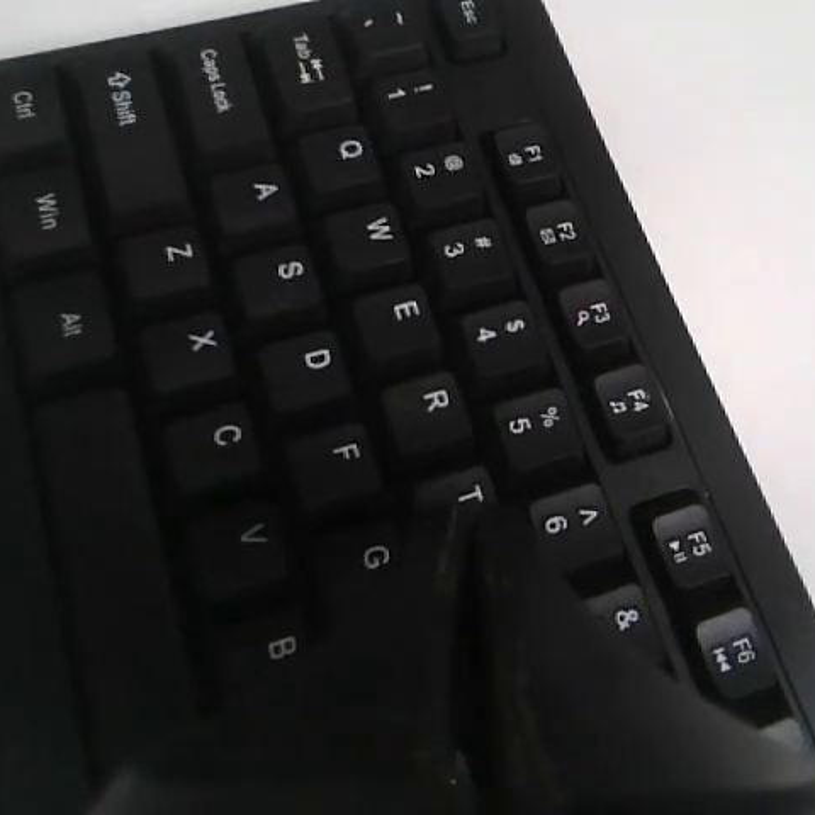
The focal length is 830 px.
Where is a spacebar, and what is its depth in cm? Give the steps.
Location: (128, 644)
Opposite edges: (65, 590), (164, 568)
Span in the image = sqrt((164 - 65)^2 + (590 - 568)^2) = 101 px
Physical span: about 1.6 cm
Distance from the camera = focal length * physical span / span in the image = 830 * 1.6 / 101 = 13.1 cm
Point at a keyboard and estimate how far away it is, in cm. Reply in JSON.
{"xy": [282, 284], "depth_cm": 15.9}
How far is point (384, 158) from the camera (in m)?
0.175
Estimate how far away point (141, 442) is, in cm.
14.7
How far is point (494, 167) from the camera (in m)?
0.176
